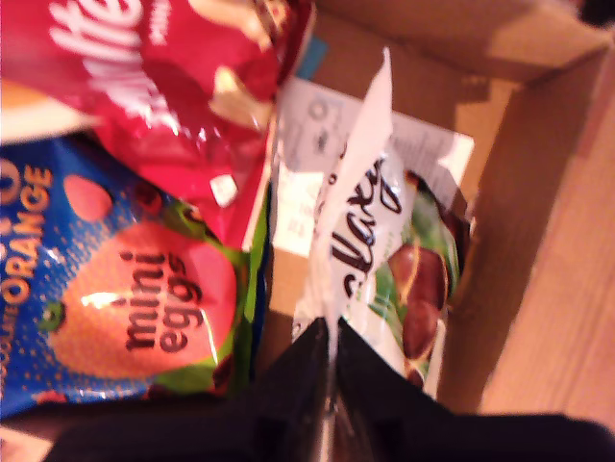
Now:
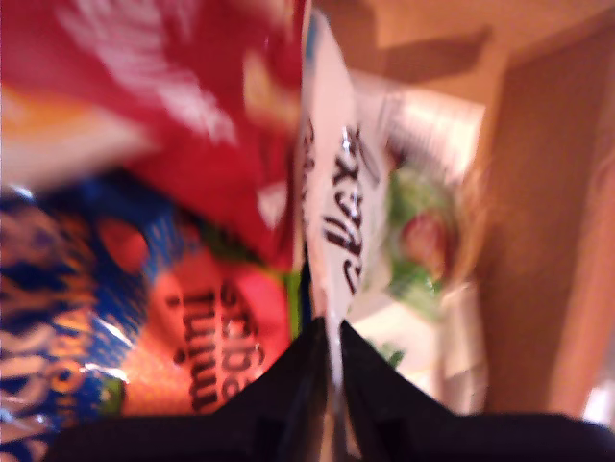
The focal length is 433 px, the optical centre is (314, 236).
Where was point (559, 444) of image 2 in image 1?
on the gripper
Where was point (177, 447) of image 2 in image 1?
on the gripper
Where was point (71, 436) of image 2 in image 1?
on the gripper
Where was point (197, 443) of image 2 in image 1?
on the gripper
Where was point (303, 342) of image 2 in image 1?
on the gripper
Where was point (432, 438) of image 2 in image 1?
on the gripper
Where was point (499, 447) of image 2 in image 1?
on the gripper
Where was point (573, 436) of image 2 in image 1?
on the gripper
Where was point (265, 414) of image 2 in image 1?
on the gripper
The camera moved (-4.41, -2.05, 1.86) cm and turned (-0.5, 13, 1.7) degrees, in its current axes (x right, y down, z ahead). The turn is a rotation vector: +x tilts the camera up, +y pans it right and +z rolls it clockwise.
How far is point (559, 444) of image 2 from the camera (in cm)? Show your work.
Same point in image 1: it moves with the camera, so can't triangulate
Depth ~ 5.2 cm
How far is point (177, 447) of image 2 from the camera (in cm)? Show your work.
Same point in image 1: it moves with the camera, so can't triangulate
Depth ~ 5.4 cm
